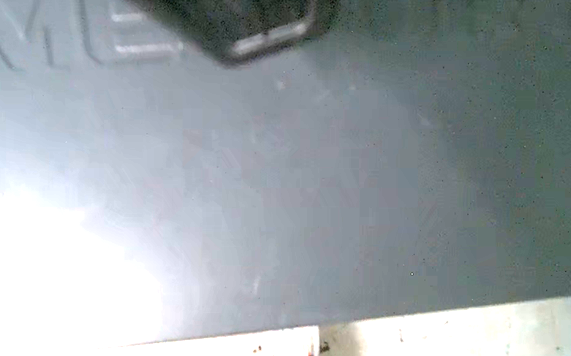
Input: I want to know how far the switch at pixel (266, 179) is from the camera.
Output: It's roughly 2.9 in from the lens.
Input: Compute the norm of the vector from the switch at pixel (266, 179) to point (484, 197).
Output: Estimated: 1.6 in.
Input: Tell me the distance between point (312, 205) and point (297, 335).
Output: Looks like 1.1 in.
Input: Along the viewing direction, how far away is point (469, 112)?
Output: 3.0 in from the camera.
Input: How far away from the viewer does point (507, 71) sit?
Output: About 3.0 in.
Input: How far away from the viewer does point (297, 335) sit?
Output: Approximately 3.2 in.
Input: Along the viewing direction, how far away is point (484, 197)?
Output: Around 3.0 in.
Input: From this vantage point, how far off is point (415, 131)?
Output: 2.9 in or so.
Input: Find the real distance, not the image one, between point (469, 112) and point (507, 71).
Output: It's about 0.4 in.
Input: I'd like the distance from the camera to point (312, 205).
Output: About 2.9 in from the camera.
